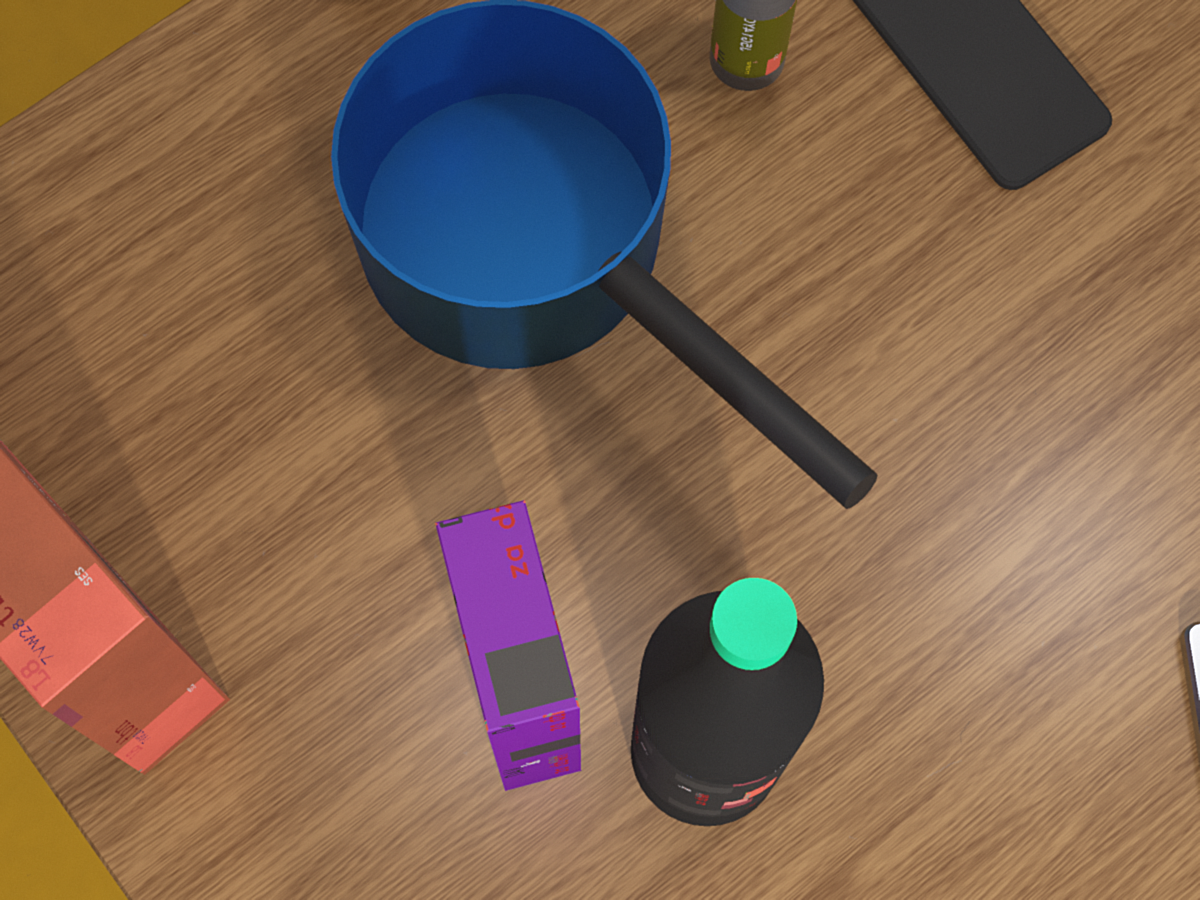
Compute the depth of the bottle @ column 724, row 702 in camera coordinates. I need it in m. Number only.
0.753
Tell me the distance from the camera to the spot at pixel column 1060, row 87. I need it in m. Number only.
1.083
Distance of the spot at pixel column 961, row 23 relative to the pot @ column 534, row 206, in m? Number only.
0.264
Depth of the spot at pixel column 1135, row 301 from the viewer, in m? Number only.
1.053
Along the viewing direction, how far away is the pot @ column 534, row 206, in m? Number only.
1.063
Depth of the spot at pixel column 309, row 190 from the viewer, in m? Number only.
1.070
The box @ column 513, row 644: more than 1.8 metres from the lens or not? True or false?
False
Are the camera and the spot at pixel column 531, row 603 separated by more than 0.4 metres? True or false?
True
